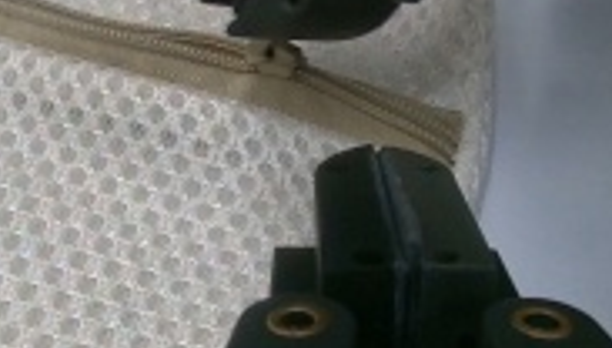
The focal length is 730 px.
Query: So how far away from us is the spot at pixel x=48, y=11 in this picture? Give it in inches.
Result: Approx. 5.0 inches
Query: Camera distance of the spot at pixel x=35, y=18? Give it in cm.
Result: Approx. 12.7 centimetres
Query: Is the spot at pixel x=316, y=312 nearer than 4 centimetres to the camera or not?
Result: No
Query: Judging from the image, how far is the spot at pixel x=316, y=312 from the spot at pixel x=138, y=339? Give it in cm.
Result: Approx. 5.0 centimetres
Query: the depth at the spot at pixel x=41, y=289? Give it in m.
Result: Approx. 0.106 metres
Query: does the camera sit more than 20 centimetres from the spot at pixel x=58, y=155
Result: No
